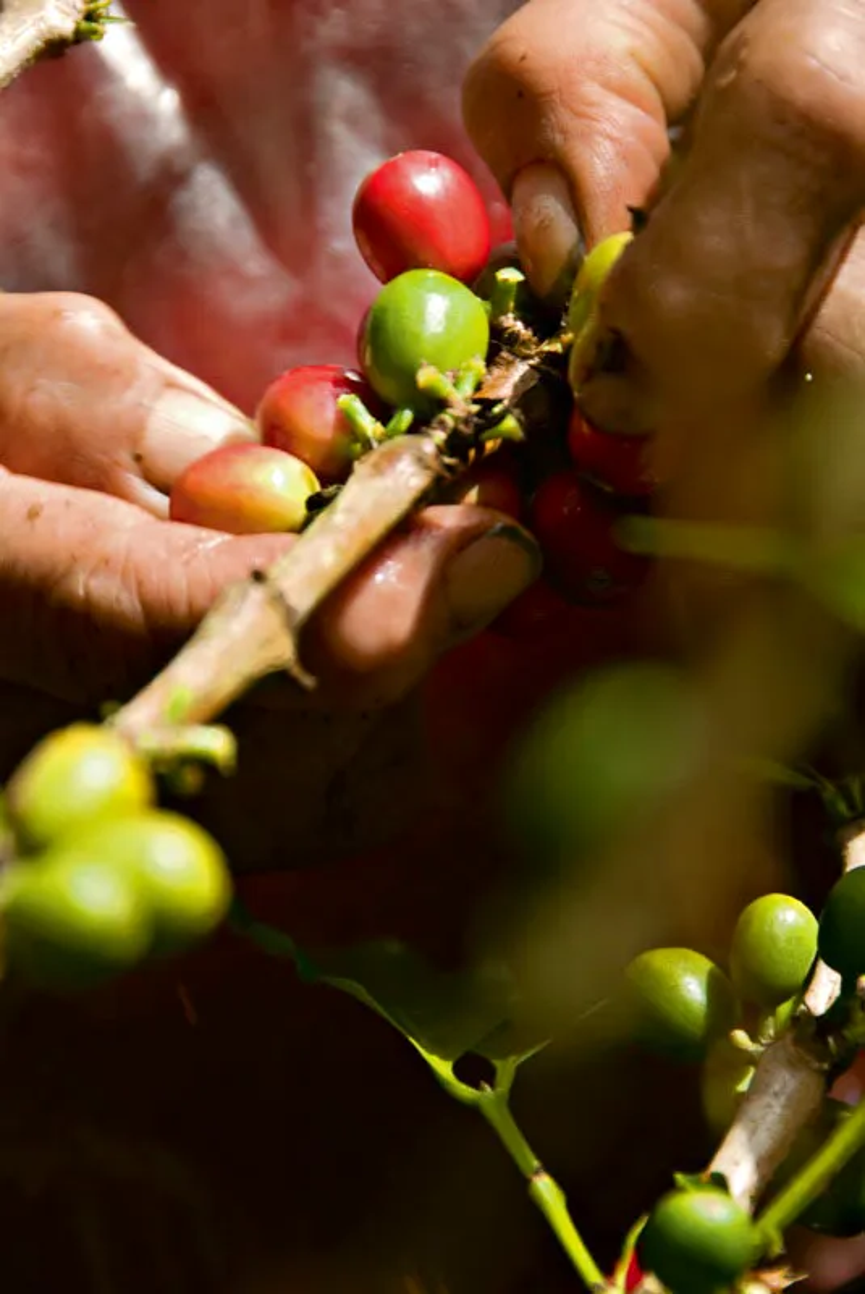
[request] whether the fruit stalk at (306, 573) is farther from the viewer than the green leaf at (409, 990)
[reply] No
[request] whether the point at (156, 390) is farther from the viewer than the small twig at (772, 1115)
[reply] Yes
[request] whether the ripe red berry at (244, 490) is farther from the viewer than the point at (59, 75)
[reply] No
